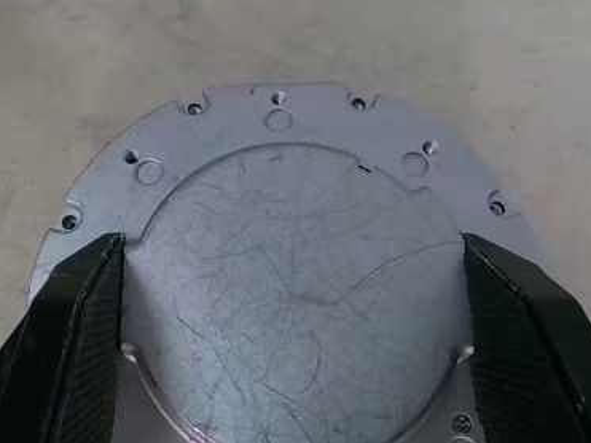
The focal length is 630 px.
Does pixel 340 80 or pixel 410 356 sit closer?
pixel 410 356

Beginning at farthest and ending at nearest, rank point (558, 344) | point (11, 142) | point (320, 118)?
point (11, 142) → point (320, 118) → point (558, 344)

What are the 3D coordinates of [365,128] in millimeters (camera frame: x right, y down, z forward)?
(12, -16, 111)

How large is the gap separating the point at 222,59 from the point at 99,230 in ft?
0.250

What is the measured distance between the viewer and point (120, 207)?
0.338 feet

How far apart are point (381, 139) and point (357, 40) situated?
0.061 metres

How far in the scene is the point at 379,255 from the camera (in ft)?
0.337

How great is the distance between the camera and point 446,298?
0.102m

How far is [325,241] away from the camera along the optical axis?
102 mm

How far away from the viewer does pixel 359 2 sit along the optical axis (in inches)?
6.59

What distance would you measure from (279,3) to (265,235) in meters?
0.090

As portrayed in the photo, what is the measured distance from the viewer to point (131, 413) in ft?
0.310

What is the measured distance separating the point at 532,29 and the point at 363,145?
8.5cm

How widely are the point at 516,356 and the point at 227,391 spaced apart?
0.040m

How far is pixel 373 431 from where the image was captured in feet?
0.312

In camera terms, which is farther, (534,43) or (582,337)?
(534,43)

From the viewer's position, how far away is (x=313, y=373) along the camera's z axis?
96mm

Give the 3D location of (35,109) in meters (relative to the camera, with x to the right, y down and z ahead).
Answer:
(-0.067, -0.029, 0.155)

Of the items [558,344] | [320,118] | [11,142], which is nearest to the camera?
[558,344]

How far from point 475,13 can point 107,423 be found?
13.6cm

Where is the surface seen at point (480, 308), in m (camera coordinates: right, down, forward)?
(0.027, 0.012, 0.098)

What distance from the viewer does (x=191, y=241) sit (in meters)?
0.101
